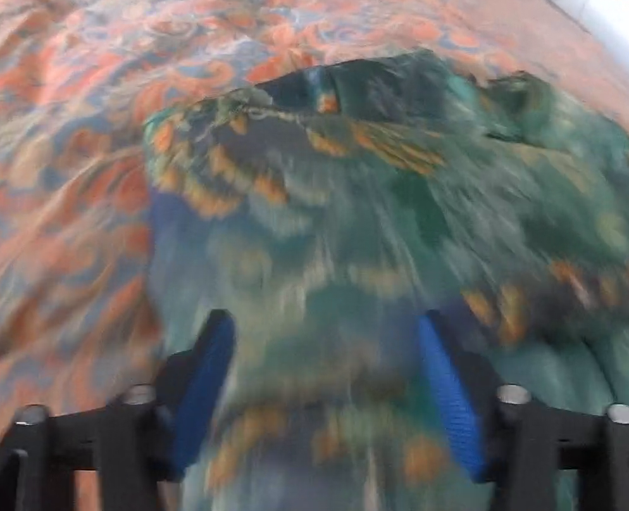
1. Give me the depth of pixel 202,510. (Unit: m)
0.134 m.
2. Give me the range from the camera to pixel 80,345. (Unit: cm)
17.2 cm.
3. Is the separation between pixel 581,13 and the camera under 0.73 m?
No.
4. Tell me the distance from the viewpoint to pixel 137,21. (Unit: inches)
14.2 in.
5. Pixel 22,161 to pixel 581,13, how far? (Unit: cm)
245.9 cm.
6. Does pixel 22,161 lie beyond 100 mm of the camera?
Yes.
